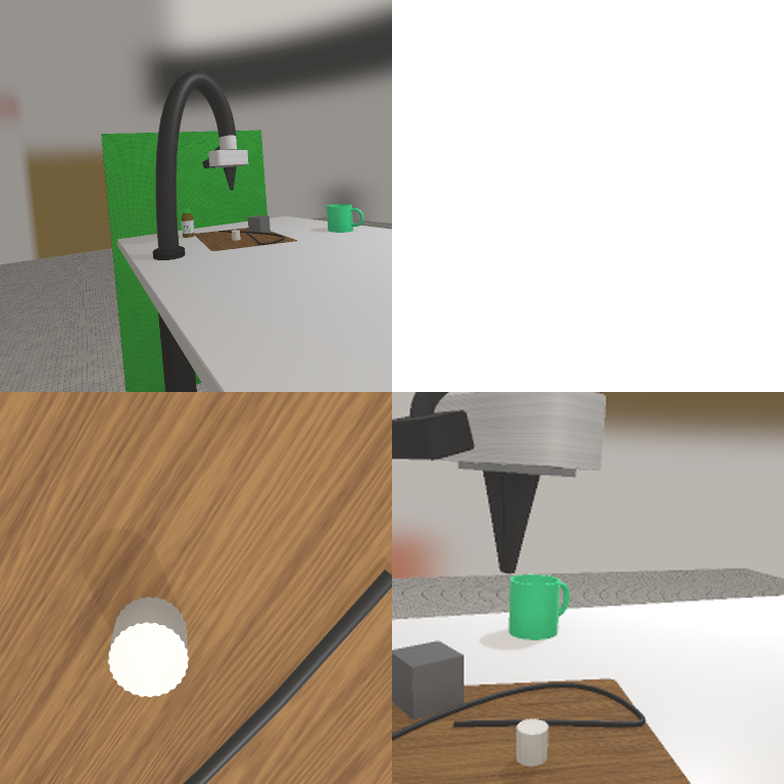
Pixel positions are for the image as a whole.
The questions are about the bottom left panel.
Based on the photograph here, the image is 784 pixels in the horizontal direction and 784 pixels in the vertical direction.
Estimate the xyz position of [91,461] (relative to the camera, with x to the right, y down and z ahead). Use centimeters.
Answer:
(-3.7, -4.4, 24.3)

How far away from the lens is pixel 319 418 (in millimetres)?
242

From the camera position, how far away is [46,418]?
23.8cm

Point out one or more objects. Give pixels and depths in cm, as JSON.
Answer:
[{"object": "cap", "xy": [148, 647], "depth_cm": 23.1}]

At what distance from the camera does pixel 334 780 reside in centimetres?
28.2

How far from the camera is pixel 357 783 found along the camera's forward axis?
0.28 meters

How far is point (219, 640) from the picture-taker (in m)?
0.26

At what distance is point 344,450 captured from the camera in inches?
9.67

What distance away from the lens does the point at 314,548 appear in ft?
0.84

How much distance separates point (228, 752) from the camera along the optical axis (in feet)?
0.88

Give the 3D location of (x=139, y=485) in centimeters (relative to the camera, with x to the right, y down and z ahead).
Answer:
(-2.0, -3.6, 24.6)
